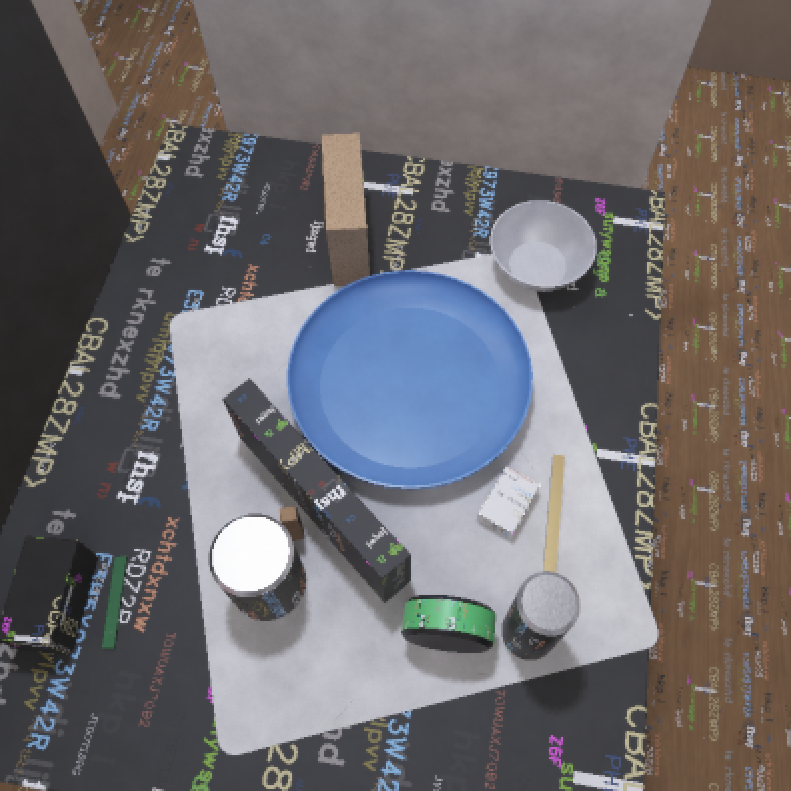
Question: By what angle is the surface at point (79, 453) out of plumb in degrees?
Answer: 90

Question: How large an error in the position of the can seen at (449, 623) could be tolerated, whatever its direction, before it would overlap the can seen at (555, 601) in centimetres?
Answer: 0.9

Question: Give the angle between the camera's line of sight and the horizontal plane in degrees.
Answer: 64

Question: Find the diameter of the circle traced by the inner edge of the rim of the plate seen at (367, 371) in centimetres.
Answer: 25.9

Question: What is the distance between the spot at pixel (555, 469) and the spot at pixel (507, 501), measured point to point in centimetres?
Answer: 6.8

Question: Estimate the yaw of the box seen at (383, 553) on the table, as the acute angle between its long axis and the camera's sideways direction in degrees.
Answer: 49

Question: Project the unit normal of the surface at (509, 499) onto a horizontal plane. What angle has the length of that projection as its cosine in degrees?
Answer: 90

